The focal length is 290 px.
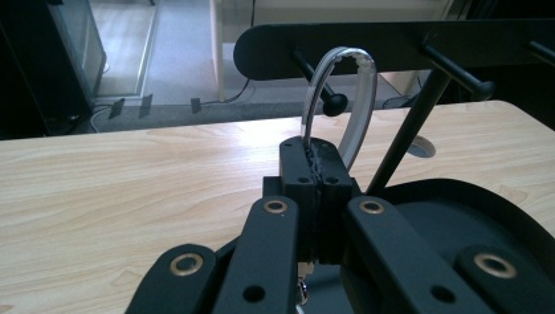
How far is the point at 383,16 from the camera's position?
1.398 m

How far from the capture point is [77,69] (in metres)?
1.139

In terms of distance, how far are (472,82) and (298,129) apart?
27.2cm

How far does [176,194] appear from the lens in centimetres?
28.7

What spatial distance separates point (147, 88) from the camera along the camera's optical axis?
1541 mm

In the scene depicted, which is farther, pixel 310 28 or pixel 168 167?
pixel 168 167

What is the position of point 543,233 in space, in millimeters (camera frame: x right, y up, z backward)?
(240, -69, -257)

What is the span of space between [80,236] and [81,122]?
4.171 feet

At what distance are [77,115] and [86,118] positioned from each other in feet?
0.131

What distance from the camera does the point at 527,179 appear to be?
0.358 metres

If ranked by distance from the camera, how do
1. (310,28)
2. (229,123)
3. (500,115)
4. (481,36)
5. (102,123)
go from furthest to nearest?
1. (102,123)
2. (500,115)
3. (229,123)
4. (481,36)
5. (310,28)

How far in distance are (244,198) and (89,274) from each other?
142 mm

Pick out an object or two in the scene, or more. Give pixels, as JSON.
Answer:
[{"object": "clear curved band", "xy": [341, 98]}]

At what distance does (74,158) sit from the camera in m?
0.308

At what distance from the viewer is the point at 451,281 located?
5.1 cm

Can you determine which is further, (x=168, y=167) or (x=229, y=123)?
(x=229, y=123)

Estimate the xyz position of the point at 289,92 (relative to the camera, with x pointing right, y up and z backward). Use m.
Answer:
(0.068, 0.373, -1.658)

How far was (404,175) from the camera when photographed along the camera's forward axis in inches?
13.34
